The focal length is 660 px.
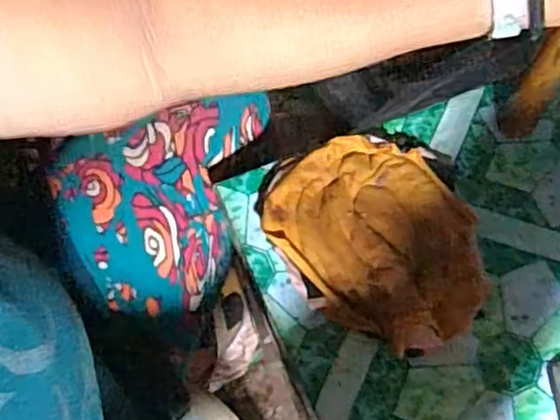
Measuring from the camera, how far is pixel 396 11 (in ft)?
1.04

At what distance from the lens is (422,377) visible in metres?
0.42

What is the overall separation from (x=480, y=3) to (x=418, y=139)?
194 mm

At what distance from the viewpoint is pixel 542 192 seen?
47.4cm

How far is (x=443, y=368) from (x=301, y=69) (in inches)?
8.48

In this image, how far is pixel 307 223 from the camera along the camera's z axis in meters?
0.46

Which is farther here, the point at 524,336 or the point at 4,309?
the point at 524,336

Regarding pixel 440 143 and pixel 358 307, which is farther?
pixel 440 143

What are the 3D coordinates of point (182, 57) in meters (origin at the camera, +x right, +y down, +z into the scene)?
(-0.048, -0.075, 0.326)

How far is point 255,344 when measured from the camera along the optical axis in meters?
0.94

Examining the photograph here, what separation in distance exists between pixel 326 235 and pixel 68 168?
20.7cm

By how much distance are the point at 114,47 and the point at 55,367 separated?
14.5cm

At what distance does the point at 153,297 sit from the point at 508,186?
10.94 inches

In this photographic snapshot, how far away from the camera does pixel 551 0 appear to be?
0.30 meters

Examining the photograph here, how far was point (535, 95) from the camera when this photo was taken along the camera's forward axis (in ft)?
1.50

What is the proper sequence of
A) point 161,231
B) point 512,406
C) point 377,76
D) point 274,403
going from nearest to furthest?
point 512,406, point 161,231, point 377,76, point 274,403

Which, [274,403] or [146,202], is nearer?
[146,202]

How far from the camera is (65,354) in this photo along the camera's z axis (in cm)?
28.6

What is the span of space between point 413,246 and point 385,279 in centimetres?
3.7

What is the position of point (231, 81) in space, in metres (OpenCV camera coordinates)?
(-0.025, -0.066, 0.341)

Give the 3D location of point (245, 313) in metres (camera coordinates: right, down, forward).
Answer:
(-0.048, 0.145, 0.926)

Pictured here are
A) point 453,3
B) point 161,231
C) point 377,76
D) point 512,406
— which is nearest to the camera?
point 453,3

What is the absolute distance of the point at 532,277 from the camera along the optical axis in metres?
0.45
